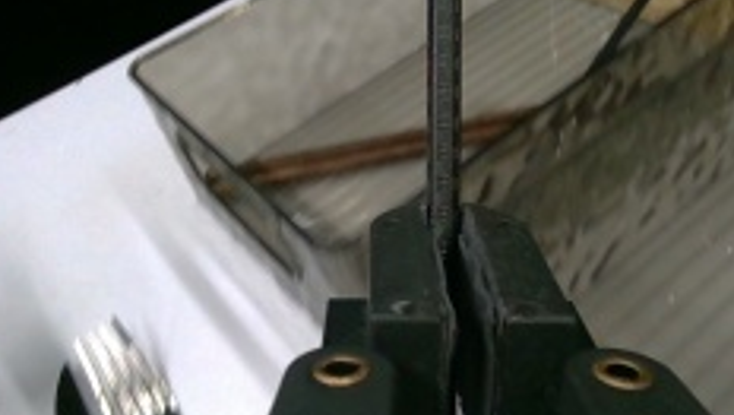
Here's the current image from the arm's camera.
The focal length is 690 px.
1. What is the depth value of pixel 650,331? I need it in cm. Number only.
24.3
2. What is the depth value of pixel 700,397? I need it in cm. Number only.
22.3
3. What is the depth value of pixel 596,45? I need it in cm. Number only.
35.9
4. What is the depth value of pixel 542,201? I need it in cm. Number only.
21.2
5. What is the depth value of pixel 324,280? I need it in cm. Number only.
21.8
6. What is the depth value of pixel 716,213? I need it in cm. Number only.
27.3
